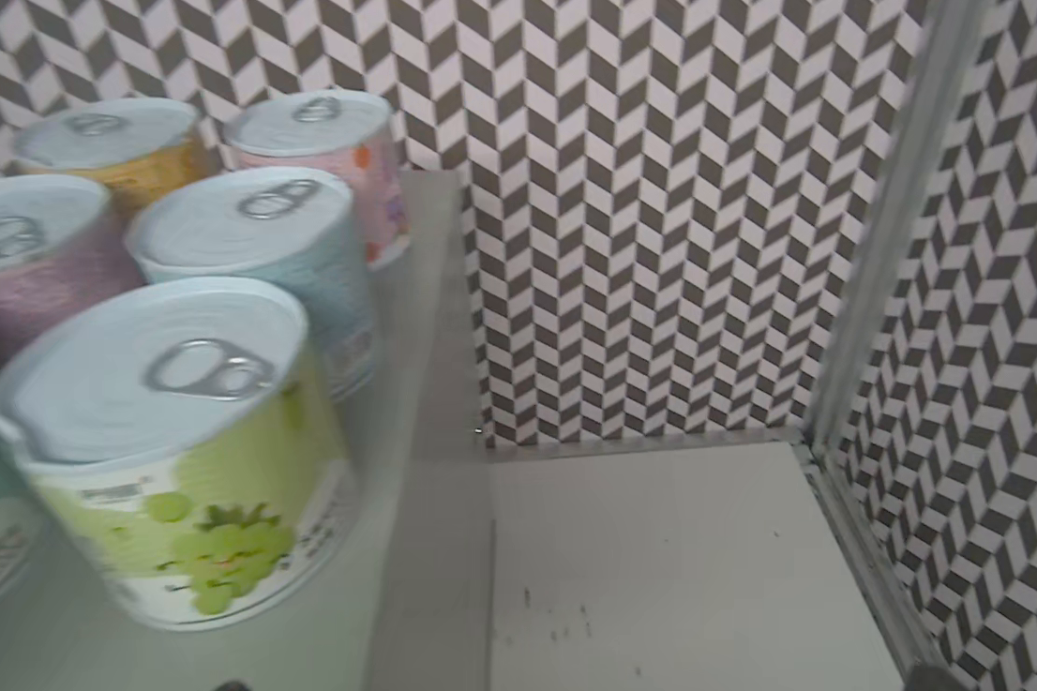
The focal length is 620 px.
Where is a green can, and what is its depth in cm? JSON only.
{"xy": [187, 471], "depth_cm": 14.5}
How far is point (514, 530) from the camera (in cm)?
60.5
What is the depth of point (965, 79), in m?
0.48
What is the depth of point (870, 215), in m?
0.58
